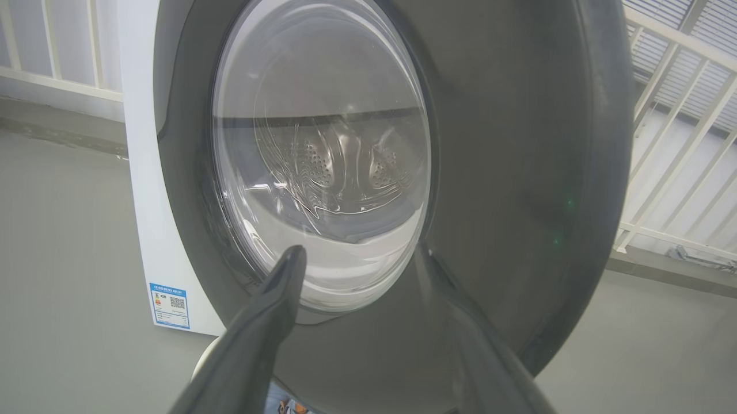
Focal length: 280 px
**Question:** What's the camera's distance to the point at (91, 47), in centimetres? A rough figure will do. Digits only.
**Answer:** 113

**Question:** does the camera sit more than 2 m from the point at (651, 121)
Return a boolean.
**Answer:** False

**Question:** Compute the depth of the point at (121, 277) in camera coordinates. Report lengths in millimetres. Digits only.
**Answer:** 668

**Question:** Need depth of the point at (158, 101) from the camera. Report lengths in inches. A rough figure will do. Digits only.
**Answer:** 13

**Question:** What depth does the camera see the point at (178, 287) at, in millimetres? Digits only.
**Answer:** 512

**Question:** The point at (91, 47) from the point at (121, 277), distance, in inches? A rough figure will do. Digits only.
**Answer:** 46

